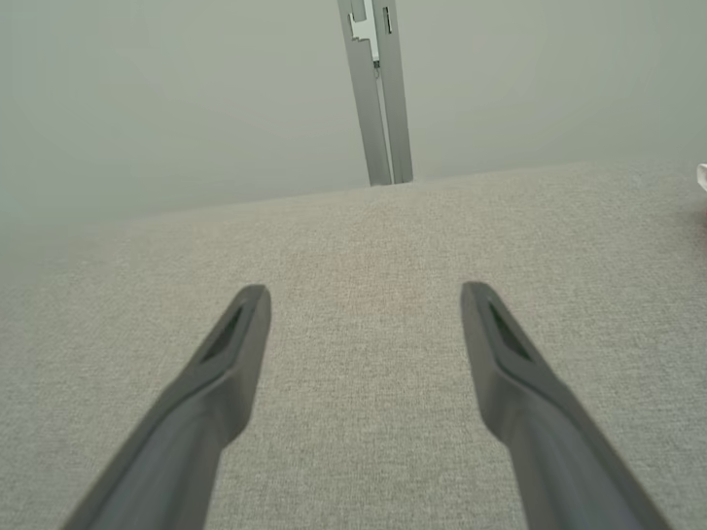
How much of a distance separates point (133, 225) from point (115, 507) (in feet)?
1.679

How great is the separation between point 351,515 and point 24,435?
0.672 ft

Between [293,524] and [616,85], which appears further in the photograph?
[616,85]

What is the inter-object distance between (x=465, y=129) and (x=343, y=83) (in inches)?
8.02

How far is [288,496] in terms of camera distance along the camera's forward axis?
0.221 m

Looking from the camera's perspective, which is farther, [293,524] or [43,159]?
[43,159]

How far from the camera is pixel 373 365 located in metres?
0.274

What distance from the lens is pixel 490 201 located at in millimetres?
421

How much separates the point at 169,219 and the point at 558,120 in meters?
0.584

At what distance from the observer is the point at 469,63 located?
705 millimetres

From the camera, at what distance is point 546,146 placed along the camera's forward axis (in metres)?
0.760

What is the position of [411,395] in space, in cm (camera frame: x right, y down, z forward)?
(3.1, 6.8, 25.3)

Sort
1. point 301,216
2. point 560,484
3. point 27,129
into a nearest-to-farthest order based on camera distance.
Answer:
point 560,484 → point 301,216 → point 27,129

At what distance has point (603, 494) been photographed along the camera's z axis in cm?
6.2

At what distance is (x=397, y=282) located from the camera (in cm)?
33.2

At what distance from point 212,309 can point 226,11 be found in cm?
53.6

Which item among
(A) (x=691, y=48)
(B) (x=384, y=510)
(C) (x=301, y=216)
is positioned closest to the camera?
(B) (x=384, y=510)

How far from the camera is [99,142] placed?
2.677ft

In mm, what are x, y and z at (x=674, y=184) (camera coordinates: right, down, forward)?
(266, -67, 395)

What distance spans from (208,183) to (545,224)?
628 mm

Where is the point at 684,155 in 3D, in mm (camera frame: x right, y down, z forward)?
(306, -102, 441)

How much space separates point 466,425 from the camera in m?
0.234

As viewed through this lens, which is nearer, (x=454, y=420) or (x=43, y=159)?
(x=454, y=420)
